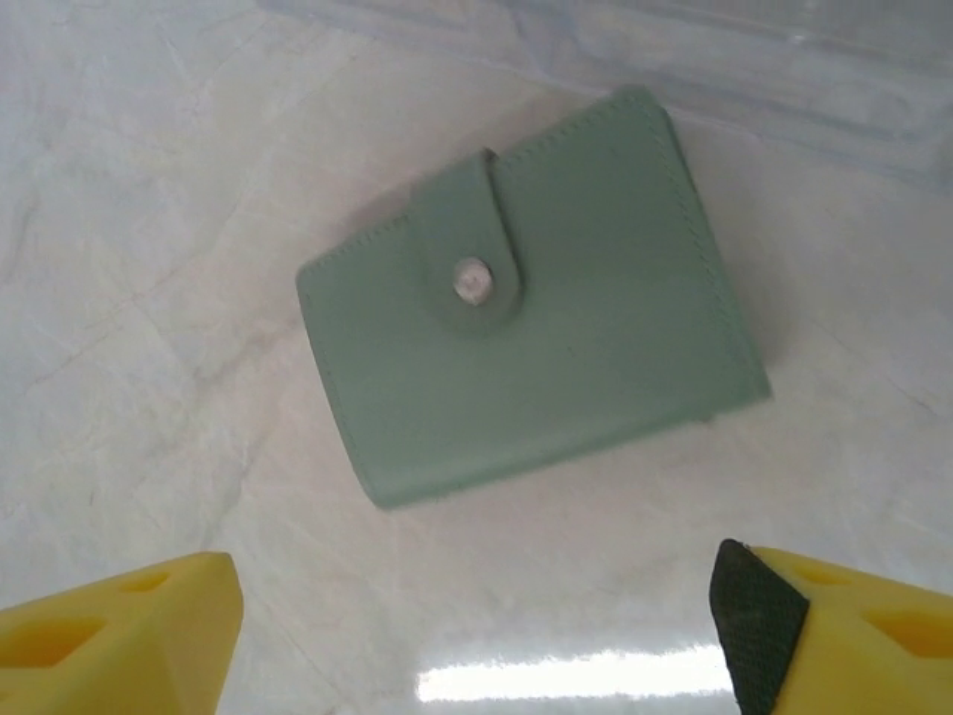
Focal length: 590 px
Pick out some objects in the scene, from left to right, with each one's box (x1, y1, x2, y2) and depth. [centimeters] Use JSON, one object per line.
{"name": "clear plastic container", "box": [261, 0, 953, 188], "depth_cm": 12.6}
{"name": "green leather wallet", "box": [298, 88, 770, 508], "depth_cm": 13.4}

